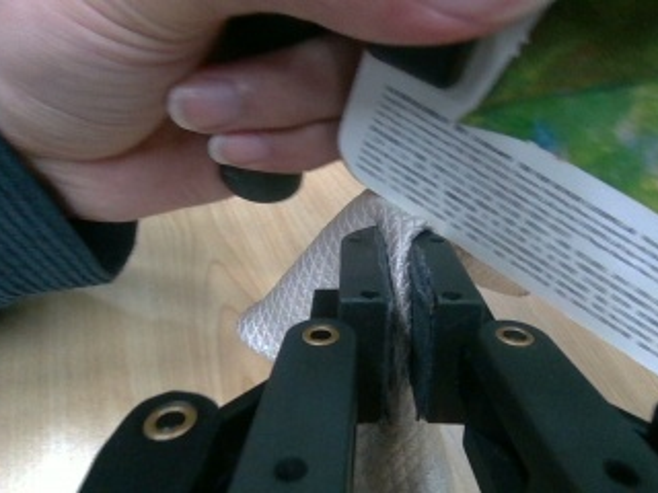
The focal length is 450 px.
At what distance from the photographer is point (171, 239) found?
0.242 metres

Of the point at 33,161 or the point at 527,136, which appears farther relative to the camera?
the point at 33,161

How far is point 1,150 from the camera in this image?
96 millimetres

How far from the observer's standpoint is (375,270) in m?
0.103

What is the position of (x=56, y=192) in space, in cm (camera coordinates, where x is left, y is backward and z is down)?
(5.5, -9.1, -1.1)

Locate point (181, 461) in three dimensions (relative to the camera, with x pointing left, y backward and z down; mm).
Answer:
(21, -64, 31)

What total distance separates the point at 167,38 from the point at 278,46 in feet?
0.066

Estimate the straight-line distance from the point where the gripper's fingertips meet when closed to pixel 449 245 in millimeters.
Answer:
19

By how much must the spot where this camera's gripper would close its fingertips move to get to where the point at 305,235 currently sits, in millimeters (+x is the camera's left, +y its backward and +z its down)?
(26, -137, -15)

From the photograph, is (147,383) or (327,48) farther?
(147,383)

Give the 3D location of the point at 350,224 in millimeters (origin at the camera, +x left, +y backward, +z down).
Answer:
(-6, -131, -6)

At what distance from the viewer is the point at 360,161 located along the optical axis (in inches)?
3.27

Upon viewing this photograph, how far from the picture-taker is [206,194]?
0.105 m

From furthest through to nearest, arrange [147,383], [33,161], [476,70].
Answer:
[147,383], [33,161], [476,70]

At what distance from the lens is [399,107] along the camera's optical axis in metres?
0.072

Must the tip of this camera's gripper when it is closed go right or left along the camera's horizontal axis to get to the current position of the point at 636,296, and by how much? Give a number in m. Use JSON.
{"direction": "right", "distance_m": 0.036}

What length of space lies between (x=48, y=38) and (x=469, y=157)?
63 millimetres

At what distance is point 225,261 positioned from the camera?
234mm

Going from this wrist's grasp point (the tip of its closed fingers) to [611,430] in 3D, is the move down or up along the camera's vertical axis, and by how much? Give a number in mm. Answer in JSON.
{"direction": "down", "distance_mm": 18}

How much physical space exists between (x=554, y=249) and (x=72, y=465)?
187 mm

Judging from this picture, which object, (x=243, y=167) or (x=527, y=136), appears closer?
(x=527, y=136)

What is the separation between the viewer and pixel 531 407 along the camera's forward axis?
6.7cm

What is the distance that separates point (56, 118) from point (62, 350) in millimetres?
160

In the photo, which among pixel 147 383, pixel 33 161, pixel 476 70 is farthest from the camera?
pixel 147 383

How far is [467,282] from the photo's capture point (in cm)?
9.6

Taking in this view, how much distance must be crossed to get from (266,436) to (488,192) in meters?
0.051

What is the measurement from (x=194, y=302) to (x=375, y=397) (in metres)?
0.144
